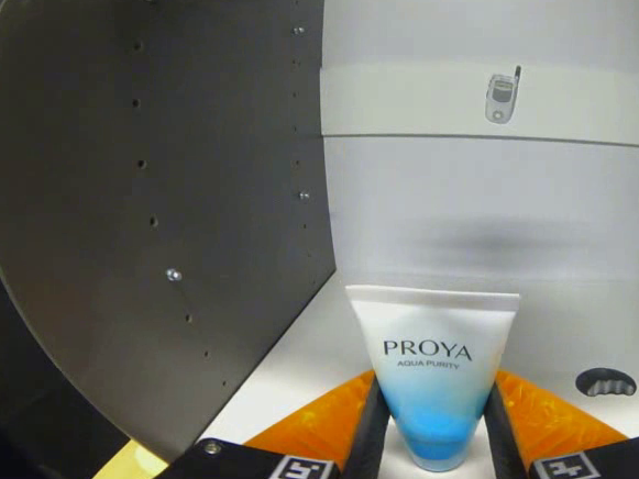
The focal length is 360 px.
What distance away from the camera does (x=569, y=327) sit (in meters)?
0.227

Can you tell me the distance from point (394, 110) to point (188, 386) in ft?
0.942

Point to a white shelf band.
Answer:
(607, 104)

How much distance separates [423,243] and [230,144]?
0.207 meters

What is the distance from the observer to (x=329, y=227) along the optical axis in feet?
1.199

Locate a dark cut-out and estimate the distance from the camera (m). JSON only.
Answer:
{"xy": [605, 382], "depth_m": 0.164}

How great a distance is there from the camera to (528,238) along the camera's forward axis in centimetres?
28.6

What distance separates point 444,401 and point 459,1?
1.093ft

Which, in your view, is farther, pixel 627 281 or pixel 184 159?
pixel 627 281

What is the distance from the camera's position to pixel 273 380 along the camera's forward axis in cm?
23.8

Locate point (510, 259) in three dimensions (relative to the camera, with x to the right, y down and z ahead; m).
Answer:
(0.176, 0.024, 0.301)

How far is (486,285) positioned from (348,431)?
10.27 inches

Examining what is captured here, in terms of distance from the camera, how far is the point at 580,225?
0.848 feet

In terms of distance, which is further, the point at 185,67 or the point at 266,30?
the point at 266,30

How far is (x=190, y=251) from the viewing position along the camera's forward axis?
7.70 inches

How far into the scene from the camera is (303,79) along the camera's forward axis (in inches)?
11.11

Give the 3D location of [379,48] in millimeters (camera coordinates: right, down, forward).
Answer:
(41, -193, 277)

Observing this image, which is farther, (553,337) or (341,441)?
(553,337)

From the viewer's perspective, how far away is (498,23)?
224 mm
